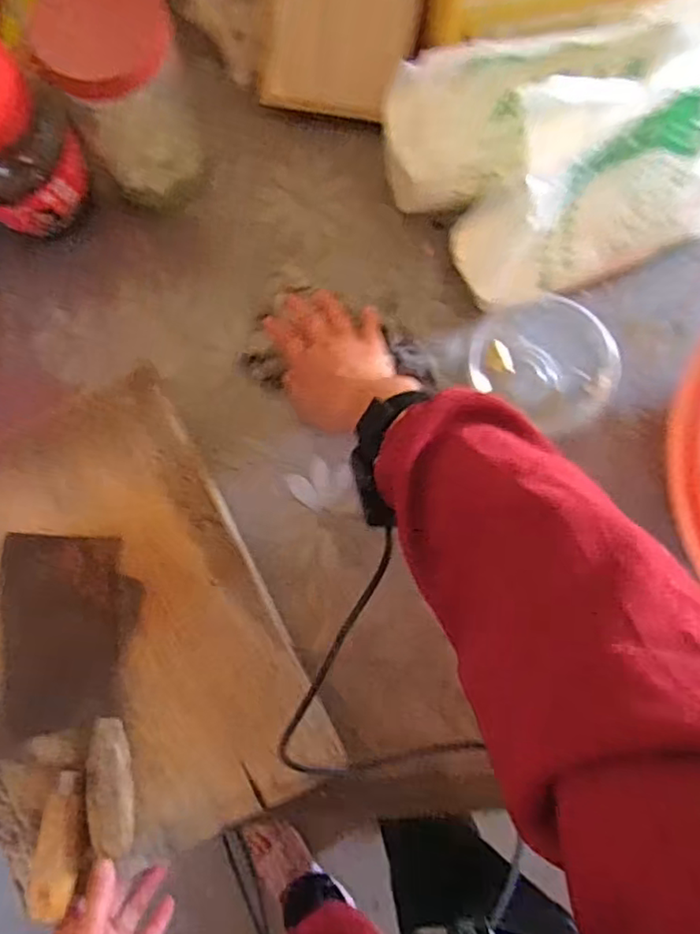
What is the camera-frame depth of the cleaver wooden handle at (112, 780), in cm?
46.5
